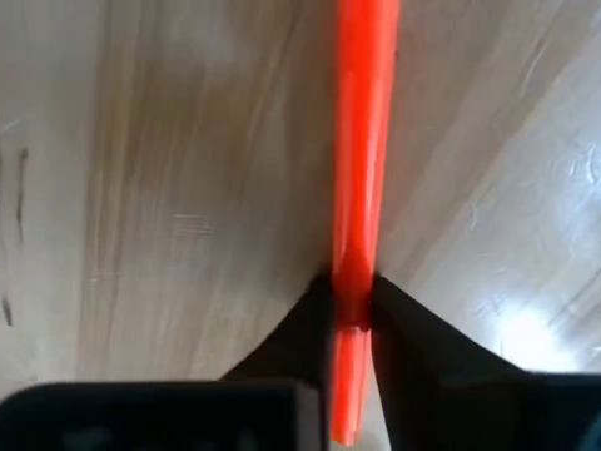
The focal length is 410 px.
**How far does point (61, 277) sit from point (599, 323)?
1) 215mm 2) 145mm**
2

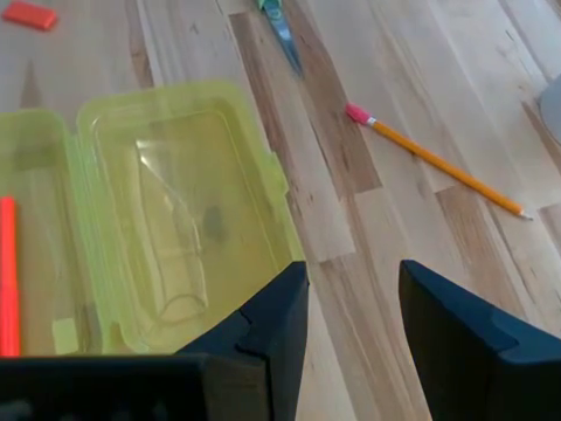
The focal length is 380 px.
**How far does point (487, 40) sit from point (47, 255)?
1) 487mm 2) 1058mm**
1

